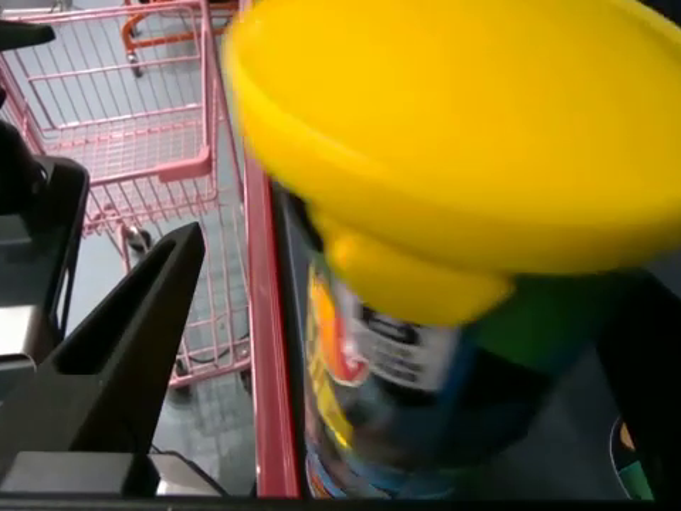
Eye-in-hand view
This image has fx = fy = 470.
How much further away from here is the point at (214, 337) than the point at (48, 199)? 706 mm.
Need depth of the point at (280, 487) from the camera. 236 mm.
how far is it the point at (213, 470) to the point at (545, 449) 1029 mm.
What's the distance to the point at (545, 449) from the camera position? 227 mm.
